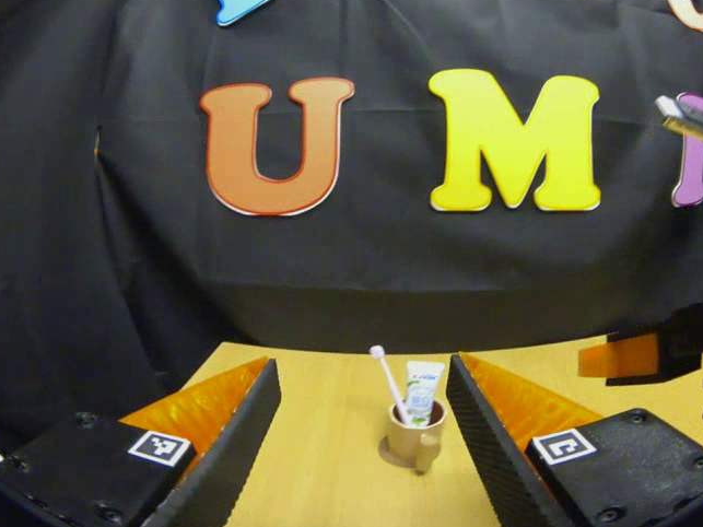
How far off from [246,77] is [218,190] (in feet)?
0.912

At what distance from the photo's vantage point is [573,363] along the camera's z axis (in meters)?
0.607

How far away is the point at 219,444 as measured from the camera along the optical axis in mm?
84

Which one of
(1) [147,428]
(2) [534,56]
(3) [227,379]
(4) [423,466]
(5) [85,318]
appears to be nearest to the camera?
(1) [147,428]

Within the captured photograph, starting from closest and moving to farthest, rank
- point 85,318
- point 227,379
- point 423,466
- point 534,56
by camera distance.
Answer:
point 227,379, point 423,466, point 534,56, point 85,318

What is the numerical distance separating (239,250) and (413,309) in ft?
1.216

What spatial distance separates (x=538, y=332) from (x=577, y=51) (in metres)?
0.707

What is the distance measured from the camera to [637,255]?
595 millimetres

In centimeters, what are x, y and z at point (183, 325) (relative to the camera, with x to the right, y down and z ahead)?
(-39.8, 17.8, 74.7)

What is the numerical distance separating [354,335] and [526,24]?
835mm

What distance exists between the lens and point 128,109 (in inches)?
21.98

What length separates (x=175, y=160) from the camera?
0.617 metres

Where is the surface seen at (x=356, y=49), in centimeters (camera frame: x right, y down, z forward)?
(0.4, -48.0, 56.7)

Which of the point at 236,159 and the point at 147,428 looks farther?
the point at 236,159

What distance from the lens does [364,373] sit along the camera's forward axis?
0.657 meters

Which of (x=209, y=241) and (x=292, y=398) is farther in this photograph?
(x=209, y=241)

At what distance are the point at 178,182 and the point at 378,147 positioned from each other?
0.413 m

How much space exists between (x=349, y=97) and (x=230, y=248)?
0.414 metres

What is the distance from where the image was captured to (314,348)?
0.739 meters

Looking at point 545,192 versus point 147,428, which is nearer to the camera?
point 147,428

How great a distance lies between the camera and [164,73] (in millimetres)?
567

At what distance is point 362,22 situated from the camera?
545 mm

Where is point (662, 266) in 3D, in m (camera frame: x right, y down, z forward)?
(0.755, 0.047, 0.599)
